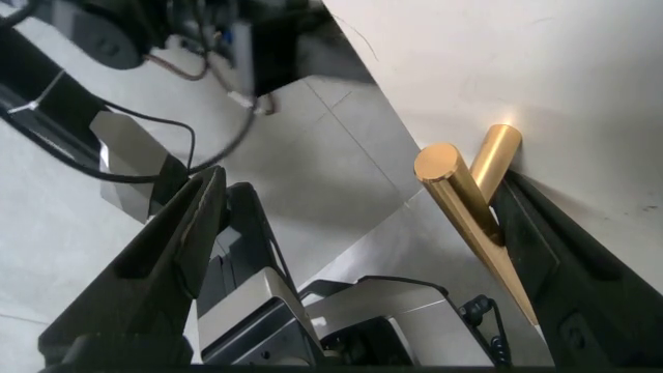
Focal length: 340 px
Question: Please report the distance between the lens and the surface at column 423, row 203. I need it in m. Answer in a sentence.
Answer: It's about 0.926m away.

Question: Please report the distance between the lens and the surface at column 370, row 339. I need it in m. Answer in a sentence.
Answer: It's about 0.710m away.

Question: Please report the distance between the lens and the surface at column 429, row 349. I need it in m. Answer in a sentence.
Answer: It's about 0.665m away.

